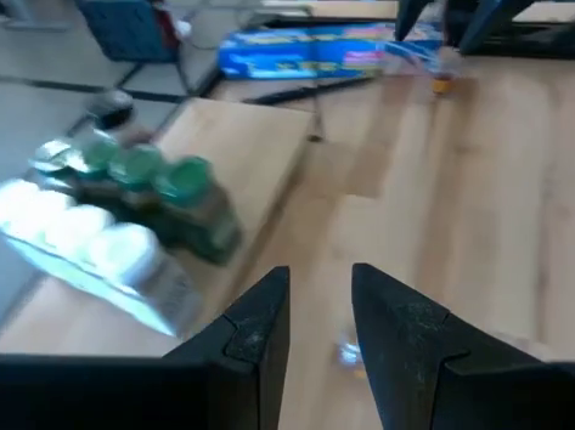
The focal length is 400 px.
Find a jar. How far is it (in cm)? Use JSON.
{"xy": [196, 201], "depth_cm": 31.5}
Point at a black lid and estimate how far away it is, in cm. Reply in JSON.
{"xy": [110, 107], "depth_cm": 39.2}
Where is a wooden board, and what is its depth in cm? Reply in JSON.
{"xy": [247, 137], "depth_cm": 50.3}
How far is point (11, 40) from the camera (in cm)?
309.4
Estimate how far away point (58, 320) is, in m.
0.38
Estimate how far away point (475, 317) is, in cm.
35.9
